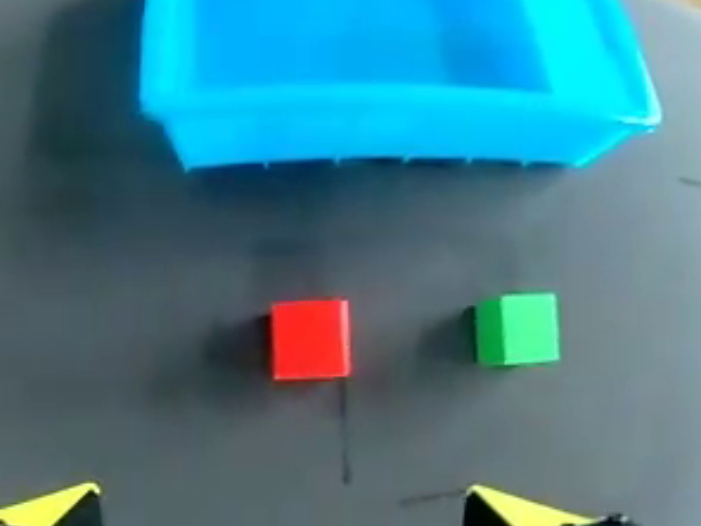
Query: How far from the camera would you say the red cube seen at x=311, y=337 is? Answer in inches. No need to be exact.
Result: 8 inches from the camera.
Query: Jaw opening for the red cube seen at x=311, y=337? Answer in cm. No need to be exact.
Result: Something like 3 centimetres.
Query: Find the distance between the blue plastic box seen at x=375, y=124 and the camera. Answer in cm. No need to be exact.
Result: Approximately 19 centimetres.
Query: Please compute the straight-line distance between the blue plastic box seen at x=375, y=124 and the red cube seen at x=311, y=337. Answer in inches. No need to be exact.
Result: 4 inches or so.
